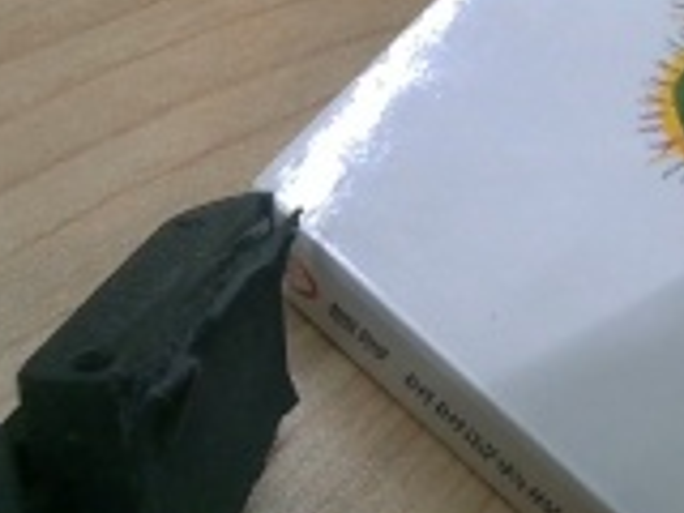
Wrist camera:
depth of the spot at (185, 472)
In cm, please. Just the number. 7.3
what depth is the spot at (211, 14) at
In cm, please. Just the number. 14.0
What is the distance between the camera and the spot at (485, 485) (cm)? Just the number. 11.4
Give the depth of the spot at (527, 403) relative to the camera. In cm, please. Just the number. 9.0
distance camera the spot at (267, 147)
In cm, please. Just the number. 13.1
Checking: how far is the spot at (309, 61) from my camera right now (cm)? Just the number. 14.0
